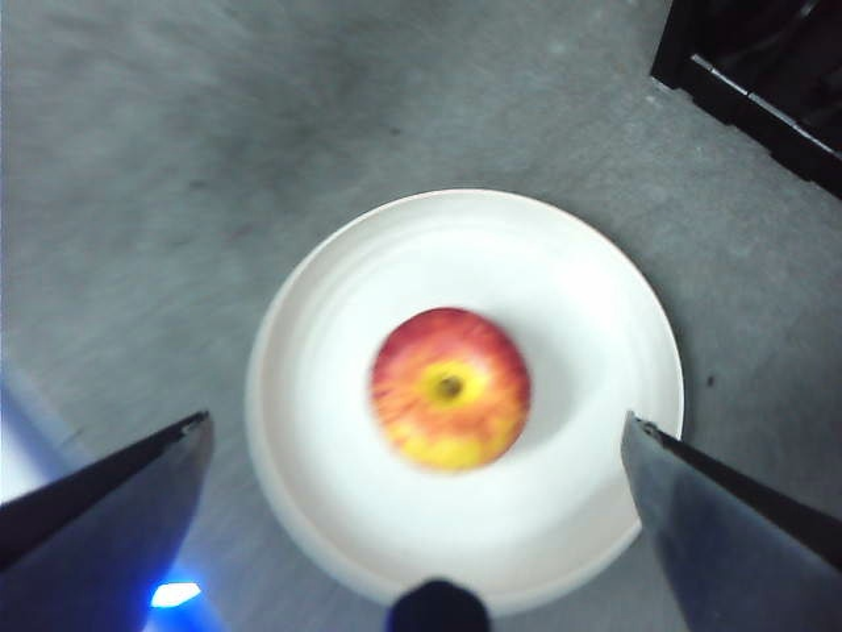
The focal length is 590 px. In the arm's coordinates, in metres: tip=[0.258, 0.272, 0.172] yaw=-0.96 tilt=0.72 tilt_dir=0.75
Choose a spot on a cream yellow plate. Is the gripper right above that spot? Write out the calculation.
Cream yellow plate: at (579, 303)
Going straight down, the gripper lands at: (461, 473)
Gap right in the image ≈ 0.056 m
Gap up in the image ≈ 0.084 m
Image right, in the arm's axes = (cos(yaw), sin(yaw)) = (cos(-0.96), sin(-0.96)) = (0.574, -0.819)
Image up, in the arm's axes = (-sin(yaw), cos(yaw)) = (0.819, 0.574)
Move = gap right × image right + gap up × image up = 0.056 × (0.574, -0.819) + 0.084 × (0.819, 0.574) = (0.101, 0.002) m
Target = tip + move = (0.258, 0.272) + (0.101, 0.002) = (0.359, 0.274) m
Length of the move = √(0.101² + 0.002²) = 0.101 m
Lined up (within 0.02 m)? 0.101 ≥ 0.02, so no
